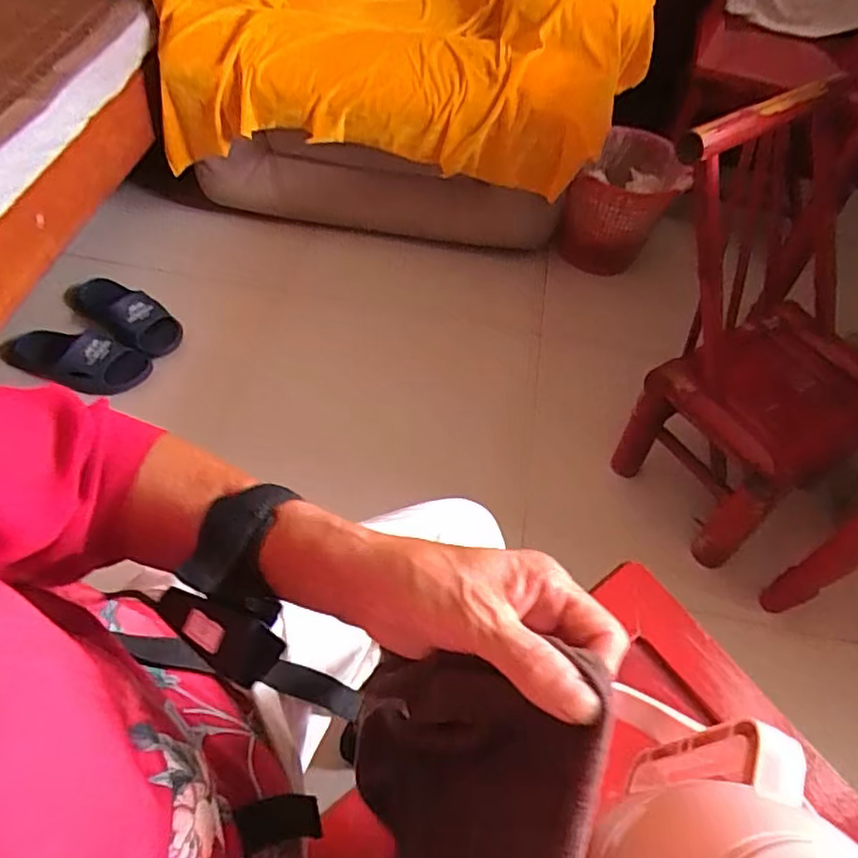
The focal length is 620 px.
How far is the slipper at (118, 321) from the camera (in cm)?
141.0
